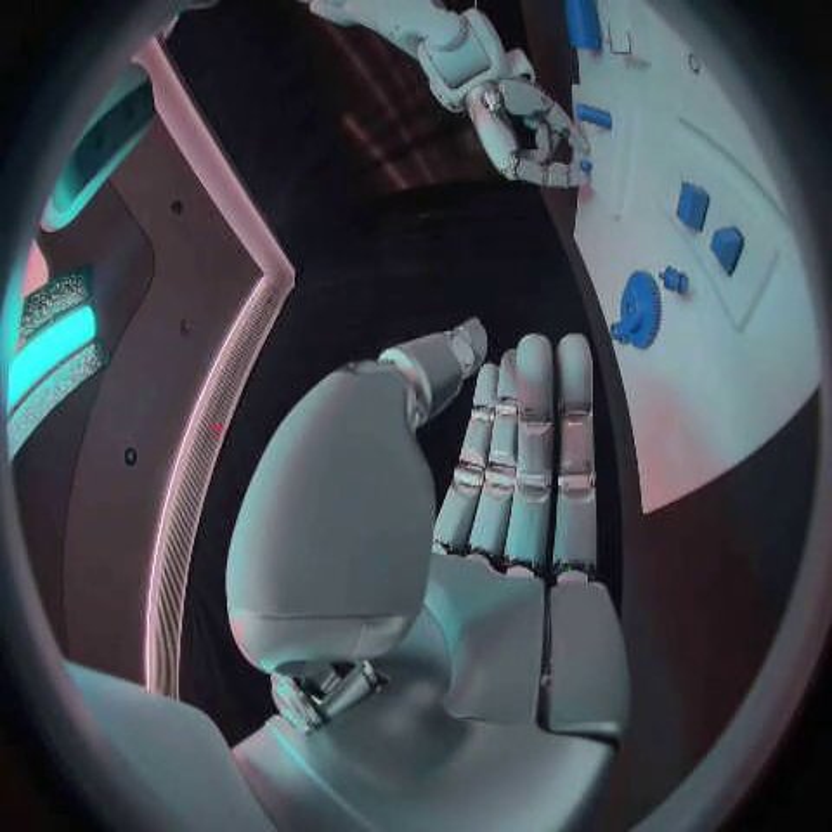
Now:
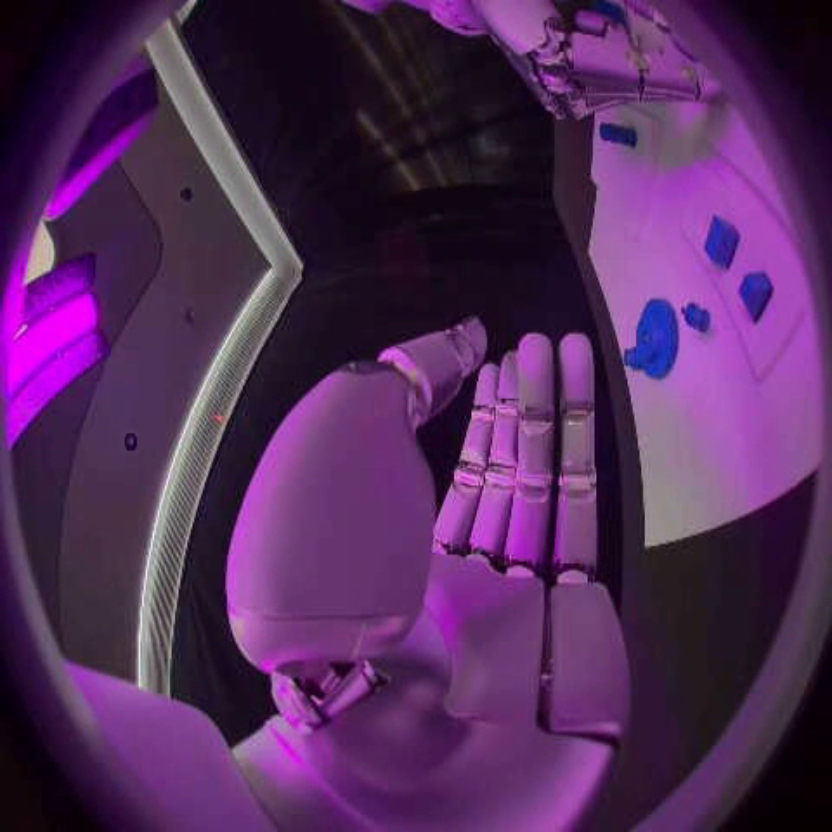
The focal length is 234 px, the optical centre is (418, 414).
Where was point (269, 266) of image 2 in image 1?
[261, 273]
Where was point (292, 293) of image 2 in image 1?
[285, 299]
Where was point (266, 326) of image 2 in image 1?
[260, 333]
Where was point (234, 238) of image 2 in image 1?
[226, 247]
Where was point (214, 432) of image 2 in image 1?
[213, 438]
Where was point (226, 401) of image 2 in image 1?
[224, 407]
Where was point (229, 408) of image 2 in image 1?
[227, 416]
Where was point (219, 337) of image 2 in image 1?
[214, 346]
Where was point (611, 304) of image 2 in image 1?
[596, 285]
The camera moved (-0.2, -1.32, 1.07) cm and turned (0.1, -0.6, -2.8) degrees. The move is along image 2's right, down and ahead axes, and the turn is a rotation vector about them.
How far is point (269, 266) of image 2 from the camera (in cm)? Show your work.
Same point in image 1: (261, 273)
Lens distortion: too large to triangulate
Depth by eye ≈ 124.0 cm
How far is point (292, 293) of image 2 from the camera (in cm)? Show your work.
Same point in image 1: (285, 299)
Lens distortion: too large to triangulate
Depth by eye ≈ 133.8 cm
